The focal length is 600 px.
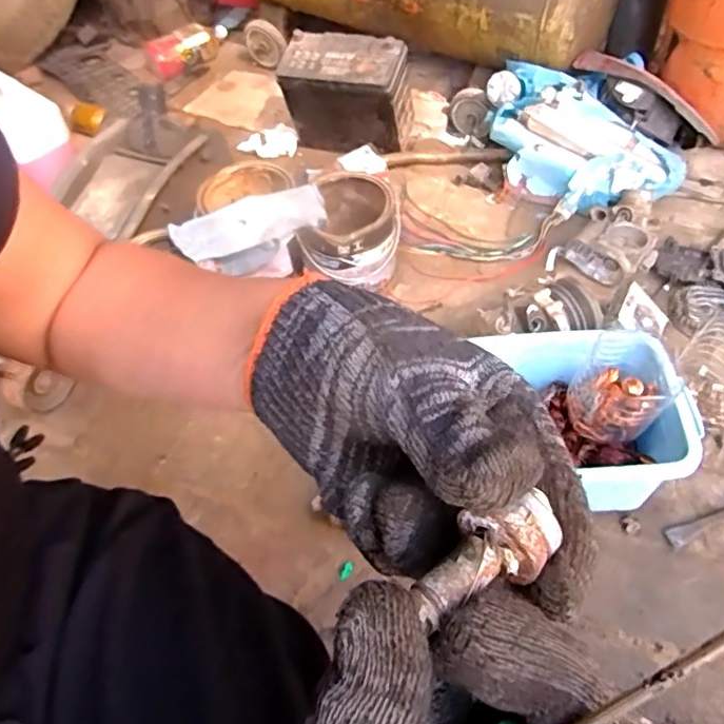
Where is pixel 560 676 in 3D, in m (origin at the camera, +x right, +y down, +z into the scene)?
(0.041, 0.064, 0.126)

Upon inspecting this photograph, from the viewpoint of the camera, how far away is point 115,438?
0.902 metres

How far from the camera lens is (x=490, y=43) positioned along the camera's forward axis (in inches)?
43.82

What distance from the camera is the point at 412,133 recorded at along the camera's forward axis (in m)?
1.262

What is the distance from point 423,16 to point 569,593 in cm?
125.6

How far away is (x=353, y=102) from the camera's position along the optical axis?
110.3 cm

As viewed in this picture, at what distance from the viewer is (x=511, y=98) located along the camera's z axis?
110.4 centimetres

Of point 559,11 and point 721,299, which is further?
point 559,11

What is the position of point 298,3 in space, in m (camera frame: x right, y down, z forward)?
(-0.142, -0.810, 1.299)

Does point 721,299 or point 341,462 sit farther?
point 721,299

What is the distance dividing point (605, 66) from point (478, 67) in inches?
10.43

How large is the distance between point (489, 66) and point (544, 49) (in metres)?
0.131

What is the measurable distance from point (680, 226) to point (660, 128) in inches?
7.04

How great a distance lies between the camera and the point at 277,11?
1.381 m

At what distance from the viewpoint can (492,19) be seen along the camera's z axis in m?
1.072

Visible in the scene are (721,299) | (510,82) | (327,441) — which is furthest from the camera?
(510,82)

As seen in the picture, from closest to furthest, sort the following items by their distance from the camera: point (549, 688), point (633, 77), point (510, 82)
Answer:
point (549, 688), point (633, 77), point (510, 82)

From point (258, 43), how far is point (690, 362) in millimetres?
1233

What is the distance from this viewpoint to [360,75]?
1.063 m

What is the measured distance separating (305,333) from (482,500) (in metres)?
0.096

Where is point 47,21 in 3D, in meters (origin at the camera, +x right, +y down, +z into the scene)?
(-0.767, -0.837, 1.456)

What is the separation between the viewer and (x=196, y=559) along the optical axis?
15.81 inches

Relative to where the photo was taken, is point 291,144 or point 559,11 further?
point 291,144
